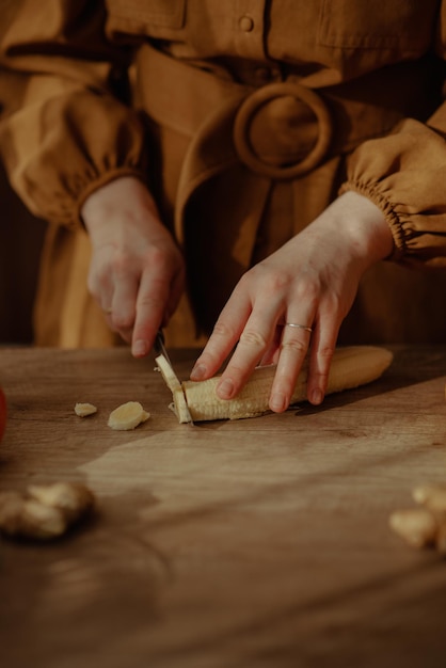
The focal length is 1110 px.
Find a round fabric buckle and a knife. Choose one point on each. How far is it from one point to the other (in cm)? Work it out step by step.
Round fabric buckle: at (255, 108), depth ~ 89.8 cm
Knife: at (164, 353), depth ~ 81.8 cm
Gap across the image ~ 21.0 cm
Depth gap = 89.8 - 81.8 = 8.0 cm
Straight-line distance = sqrt(gap across the image**2 + depth gap**2) = sqrt(21.0**2 + 8.0**2) = 22.5 cm
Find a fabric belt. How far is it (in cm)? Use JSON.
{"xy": [272, 112], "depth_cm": 89.7}
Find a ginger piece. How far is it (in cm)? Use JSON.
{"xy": [414, 526], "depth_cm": 61.5}
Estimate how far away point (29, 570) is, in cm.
60.0
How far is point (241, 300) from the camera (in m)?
0.78
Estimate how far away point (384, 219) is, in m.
0.82
